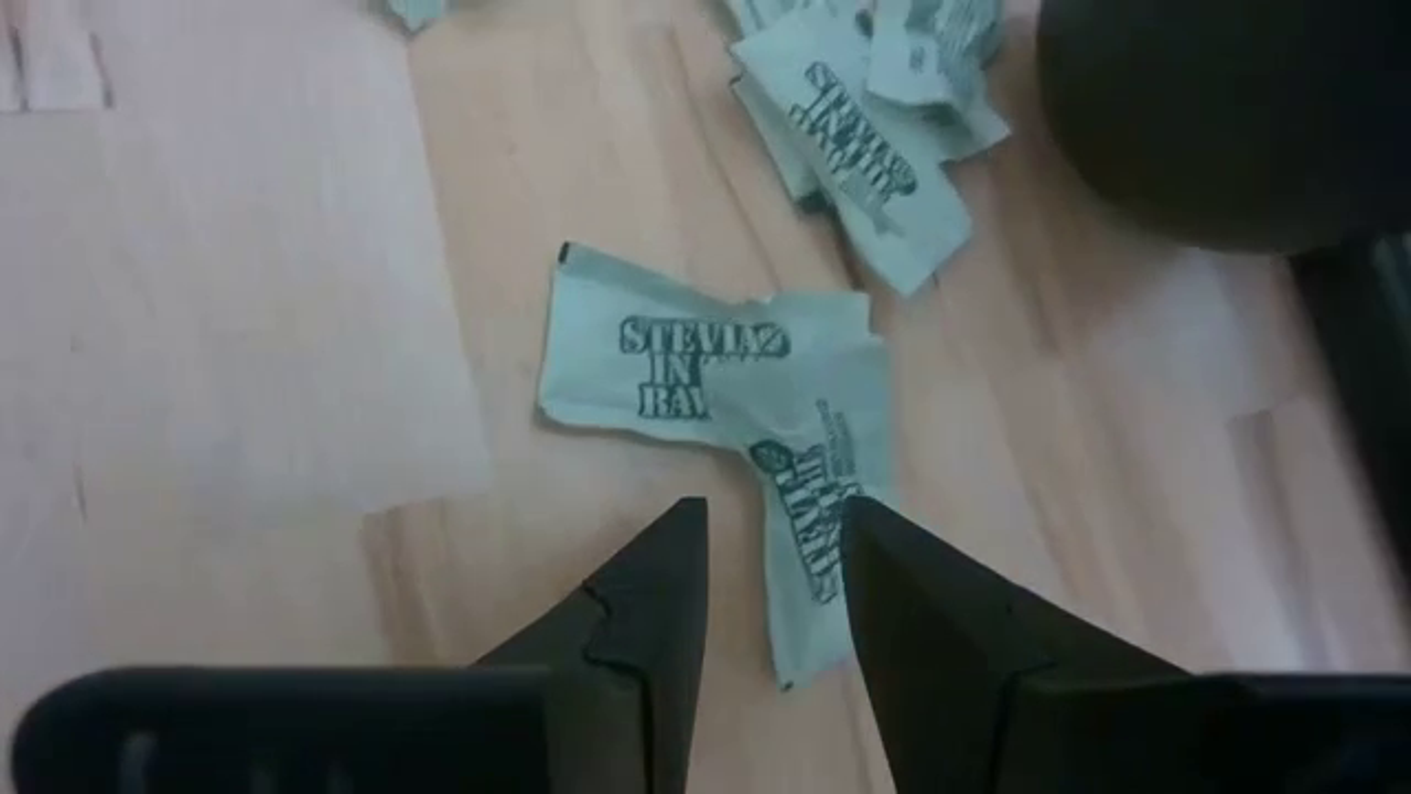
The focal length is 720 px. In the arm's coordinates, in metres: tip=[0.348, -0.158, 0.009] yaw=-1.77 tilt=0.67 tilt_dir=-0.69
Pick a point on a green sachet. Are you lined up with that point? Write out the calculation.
Green sachet: pixel (869, 144)
Going straight down, the gripper lands at: (720, 529)
Offset right in the picture ≈ 0.031 m
Offset up in the picture ≈ 0.081 m
Picture right, in the arm's axes = (cos(yaw), sin(yaw)) = (cos(-1.77), sin(-1.77)) = (-0.198, -0.980)
Picture up, in the arm's axes = (-sin(yaw), cos(yaw)) = (0.980, -0.198)
Move = offset right × picture right + offset up × picture up = 0.031 × (-0.198, -0.980) + 0.081 × (0.980, -0.198) = (0.073, -0.046) m
Goal = tip + move = (0.348, -0.158) + (0.073, -0.046) = (0.421, -0.204) m
Length of the move = √(0.073² + (-0.046)²) = 0.086 m
Lined up (within 0.02 m)? 0.086 ≥ 0.02, so no
